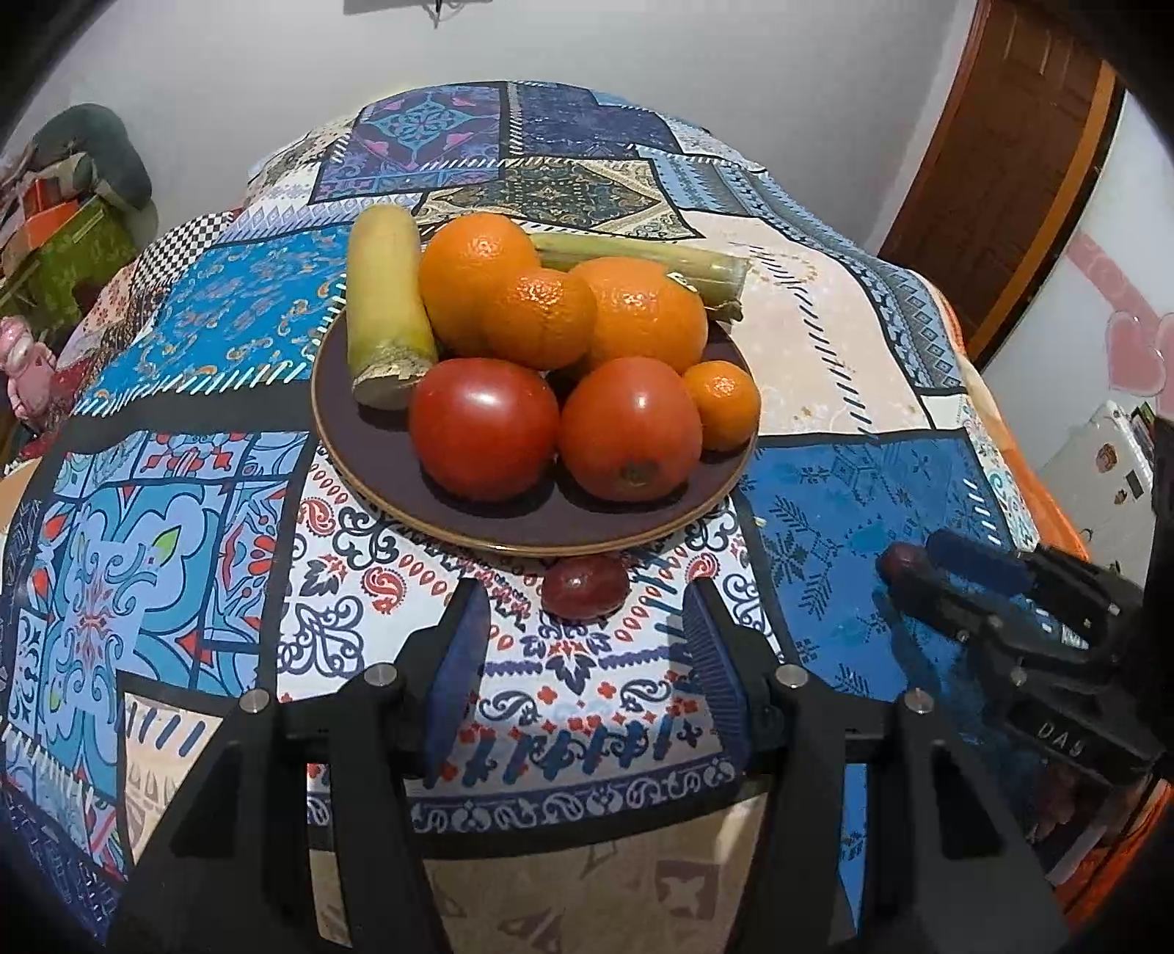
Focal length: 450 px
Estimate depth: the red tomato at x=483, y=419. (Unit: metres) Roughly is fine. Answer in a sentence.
The depth of the red tomato at x=483, y=419 is 0.12 metres.
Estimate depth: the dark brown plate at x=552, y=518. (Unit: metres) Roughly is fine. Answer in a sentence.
The depth of the dark brown plate at x=552, y=518 is 0.15 metres.
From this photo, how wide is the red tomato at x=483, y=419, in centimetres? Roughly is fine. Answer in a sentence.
The red tomato at x=483, y=419 is roughly 5 centimetres across.
